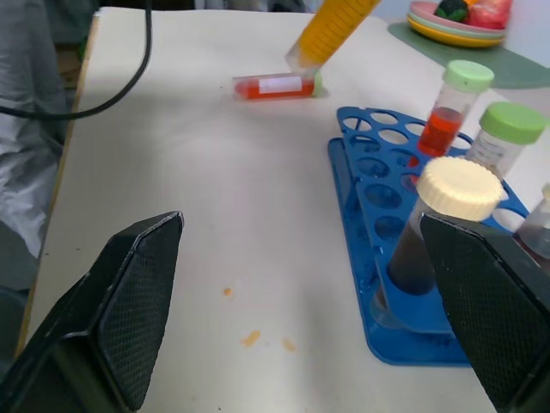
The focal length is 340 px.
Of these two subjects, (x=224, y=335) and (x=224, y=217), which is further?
(x=224, y=217)

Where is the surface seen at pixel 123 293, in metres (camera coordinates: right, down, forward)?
(-0.027, 0.016, 0.063)

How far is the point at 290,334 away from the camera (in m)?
0.21

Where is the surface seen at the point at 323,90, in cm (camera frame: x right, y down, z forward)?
(7.5, -15.9, 46.7)

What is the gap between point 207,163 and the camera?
0.33m

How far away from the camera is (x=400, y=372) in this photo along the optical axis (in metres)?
0.20

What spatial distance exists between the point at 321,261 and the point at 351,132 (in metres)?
0.13

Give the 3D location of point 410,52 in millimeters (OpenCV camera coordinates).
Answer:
(268, -292, 636)

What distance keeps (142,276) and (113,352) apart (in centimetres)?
1.6

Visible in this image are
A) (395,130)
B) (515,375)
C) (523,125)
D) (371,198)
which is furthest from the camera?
(395,130)

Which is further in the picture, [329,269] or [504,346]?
[329,269]

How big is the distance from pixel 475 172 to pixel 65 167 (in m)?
0.32

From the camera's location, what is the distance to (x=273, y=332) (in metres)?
0.21

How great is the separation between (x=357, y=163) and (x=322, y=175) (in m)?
0.05

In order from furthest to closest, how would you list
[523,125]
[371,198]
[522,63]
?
1. [522,63]
2. [371,198]
3. [523,125]

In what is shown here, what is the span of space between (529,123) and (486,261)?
0.19 metres

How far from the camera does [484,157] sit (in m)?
0.22

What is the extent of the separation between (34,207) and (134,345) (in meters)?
0.96

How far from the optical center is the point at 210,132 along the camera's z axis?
37.0 cm

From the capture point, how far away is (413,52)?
637 mm

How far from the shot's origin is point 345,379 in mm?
195

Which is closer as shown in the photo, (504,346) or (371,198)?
(504,346)

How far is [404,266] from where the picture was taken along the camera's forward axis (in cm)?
18.7
